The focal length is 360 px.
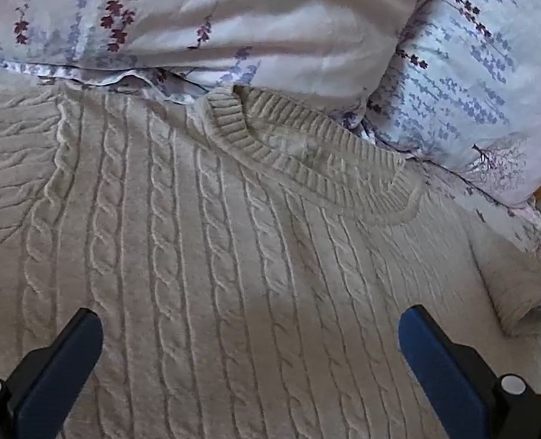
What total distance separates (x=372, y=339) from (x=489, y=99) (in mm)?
311

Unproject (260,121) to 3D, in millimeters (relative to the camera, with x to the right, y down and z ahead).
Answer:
(-7, -73, 260)

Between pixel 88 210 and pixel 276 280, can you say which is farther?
pixel 276 280

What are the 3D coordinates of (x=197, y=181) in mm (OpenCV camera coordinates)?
(-42, -22, 202)

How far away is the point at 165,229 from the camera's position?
0.171 metres

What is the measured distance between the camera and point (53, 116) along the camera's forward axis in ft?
0.568

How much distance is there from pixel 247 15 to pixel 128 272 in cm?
17.4

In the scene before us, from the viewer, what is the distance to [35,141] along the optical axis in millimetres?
160

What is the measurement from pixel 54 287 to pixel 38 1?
16.8 centimetres

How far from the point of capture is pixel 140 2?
0.175 m

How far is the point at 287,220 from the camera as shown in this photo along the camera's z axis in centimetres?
21.4

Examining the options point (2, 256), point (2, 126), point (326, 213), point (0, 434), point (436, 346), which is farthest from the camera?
point (326, 213)

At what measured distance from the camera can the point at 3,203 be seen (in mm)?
132

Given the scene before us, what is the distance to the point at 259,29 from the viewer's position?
21.5 cm

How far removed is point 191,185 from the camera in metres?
0.197

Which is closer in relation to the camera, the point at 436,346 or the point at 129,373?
the point at 436,346

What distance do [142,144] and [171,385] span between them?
0.136 m
